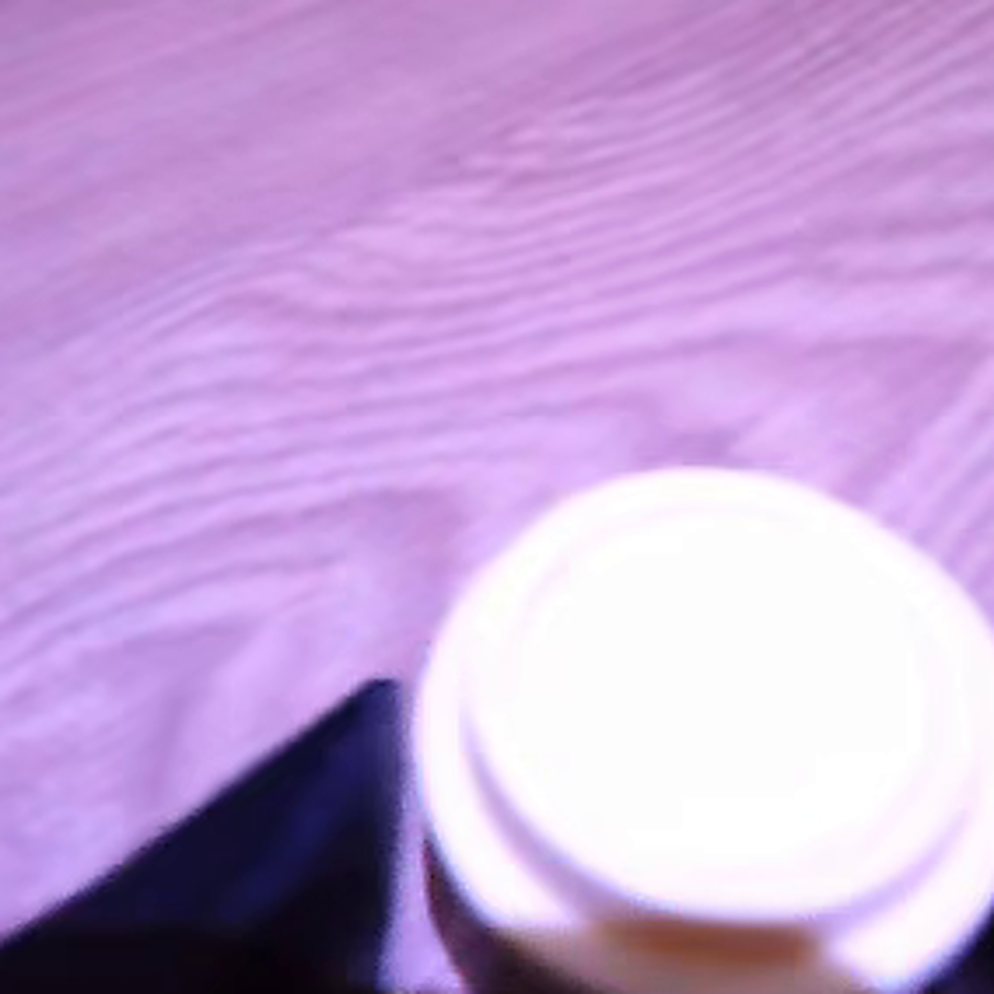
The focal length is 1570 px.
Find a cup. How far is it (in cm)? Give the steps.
Pixel: (722, 729)
Edge pixels: (491, 561), (914, 984)
Apparent size = sqrt((914 - 491)^2 + (984 - 561)^2) = 598 px
Real size: about 3.4 cm
Depth = focal length * real size / apparent size = 1570 * 3.4 / 598 = 8.9 cm
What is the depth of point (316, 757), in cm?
11.2
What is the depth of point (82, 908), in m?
0.091
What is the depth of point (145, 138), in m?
0.199
